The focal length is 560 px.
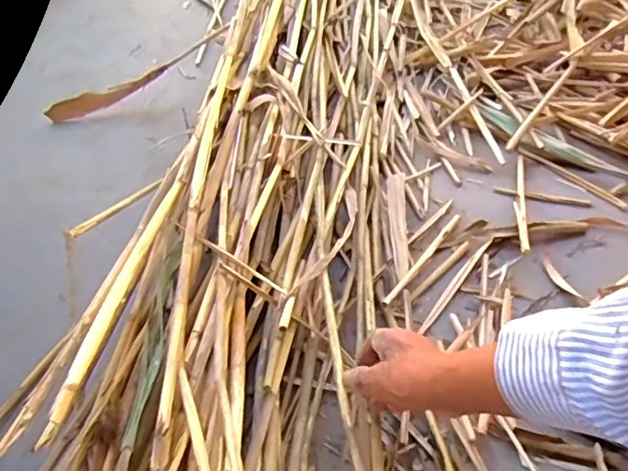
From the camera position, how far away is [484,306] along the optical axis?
683 millimetres

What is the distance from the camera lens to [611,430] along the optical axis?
33.4 centimetres

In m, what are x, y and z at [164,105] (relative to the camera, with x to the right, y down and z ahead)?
(-0.254, -0.222, 0.959)

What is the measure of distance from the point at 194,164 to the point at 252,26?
35.4 cm

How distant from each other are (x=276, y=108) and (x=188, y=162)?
6.91 inches

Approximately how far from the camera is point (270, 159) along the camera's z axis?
0.711 m

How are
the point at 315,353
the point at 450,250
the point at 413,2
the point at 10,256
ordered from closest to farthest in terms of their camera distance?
the point at 315,353, the point at 450,250, the point at 10,256, the point at 413,2

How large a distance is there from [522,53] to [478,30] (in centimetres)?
10.8

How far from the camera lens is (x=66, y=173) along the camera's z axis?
90.1 centimetres

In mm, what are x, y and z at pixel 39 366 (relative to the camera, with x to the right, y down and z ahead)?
(-334, 160, 686)

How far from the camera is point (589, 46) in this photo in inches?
32.97

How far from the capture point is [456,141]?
2.798 feet

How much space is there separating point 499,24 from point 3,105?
0.905 metres

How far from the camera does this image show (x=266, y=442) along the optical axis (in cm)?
55.1

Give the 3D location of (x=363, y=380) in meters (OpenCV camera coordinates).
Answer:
(0.045, 0.131, 0.507)

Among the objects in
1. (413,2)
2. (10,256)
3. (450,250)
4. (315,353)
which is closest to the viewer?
(315,353)

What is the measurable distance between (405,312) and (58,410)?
0.410 metres

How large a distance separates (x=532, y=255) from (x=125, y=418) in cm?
51.8

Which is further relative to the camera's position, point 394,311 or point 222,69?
point 222,69

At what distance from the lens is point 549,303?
694 millimetres

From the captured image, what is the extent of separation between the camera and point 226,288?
1.884 ft

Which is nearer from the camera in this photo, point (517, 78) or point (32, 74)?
point (517, 78)

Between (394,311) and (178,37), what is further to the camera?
(178,37)
